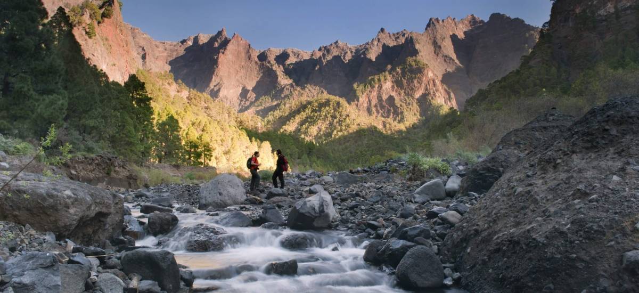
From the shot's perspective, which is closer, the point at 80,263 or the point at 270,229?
the point at 80,263

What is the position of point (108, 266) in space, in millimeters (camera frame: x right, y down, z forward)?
(-2880, 1642, 5137)

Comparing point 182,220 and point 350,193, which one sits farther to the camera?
point 350,193

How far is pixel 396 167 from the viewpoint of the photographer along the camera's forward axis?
19.9 metres

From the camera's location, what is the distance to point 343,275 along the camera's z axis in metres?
6.62

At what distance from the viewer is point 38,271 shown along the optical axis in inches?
144

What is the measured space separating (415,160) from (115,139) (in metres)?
27.4

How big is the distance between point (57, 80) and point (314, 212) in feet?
54.2

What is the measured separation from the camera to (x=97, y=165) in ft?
66.0

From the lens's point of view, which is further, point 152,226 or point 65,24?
point 65,24

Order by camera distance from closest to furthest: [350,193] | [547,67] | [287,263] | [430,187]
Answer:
[287,263] < [430,187] < [350,193] < [547,67]

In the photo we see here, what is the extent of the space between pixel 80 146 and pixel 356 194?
19.1m

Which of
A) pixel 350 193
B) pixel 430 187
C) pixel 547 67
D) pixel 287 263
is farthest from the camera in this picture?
pixel 547 67

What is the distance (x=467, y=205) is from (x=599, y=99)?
32.8 metres

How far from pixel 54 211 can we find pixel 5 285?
8.36 feet

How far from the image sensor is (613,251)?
13.8 ft

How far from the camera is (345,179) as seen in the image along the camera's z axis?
693 inches

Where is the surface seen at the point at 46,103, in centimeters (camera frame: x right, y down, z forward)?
(-1239, -197, 1702)

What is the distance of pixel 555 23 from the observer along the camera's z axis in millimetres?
77562

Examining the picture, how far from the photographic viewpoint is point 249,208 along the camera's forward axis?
12.5m

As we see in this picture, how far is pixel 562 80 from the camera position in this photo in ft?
195

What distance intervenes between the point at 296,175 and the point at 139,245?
19035mm

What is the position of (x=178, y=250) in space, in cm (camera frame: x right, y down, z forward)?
(-300, 220, 798)
